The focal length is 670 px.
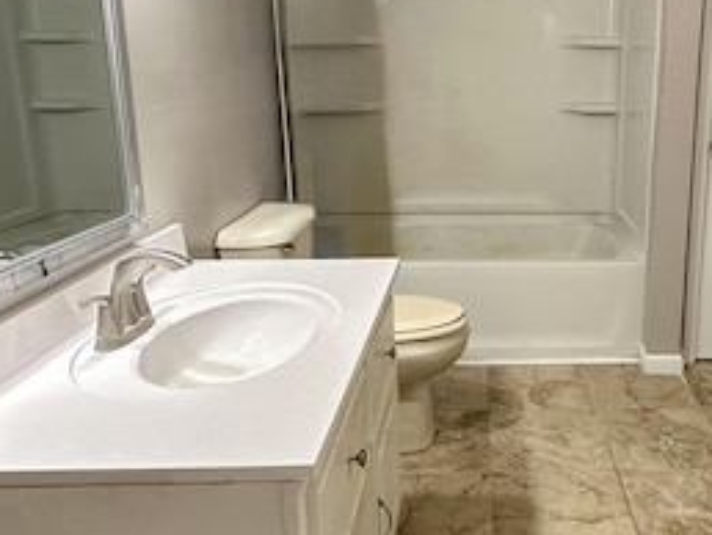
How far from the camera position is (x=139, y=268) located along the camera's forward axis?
138 cm

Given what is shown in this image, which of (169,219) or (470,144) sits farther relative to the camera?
(470,144)

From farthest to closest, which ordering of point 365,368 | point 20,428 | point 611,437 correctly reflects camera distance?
point 611,437, point 365,368, point 20,428

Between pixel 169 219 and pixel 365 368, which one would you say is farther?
pixel 169 219

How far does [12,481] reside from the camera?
0.92 metres

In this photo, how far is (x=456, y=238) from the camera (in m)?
3.56

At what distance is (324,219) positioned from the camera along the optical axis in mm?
3631

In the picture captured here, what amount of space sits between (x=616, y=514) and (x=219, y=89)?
1.70m

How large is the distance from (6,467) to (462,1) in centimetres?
308

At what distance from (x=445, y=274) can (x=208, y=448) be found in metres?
1.95

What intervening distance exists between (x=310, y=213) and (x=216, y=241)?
1.32ft

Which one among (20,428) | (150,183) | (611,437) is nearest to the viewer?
(20,428)

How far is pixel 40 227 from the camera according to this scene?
127 cm

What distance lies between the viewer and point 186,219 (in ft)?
6.16

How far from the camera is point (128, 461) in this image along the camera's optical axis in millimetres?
901

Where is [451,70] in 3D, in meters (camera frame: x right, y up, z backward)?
(0.54, 1.05, -3.47)

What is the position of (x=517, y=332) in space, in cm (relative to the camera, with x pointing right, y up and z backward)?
(71, -27, -279)

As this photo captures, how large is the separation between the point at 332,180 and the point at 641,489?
2.27 meters

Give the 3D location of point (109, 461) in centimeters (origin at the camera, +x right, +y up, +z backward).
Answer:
(-27, -23, -91)

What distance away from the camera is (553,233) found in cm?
346

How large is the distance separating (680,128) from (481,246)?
4.44 feet

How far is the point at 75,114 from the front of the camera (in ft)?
4.58
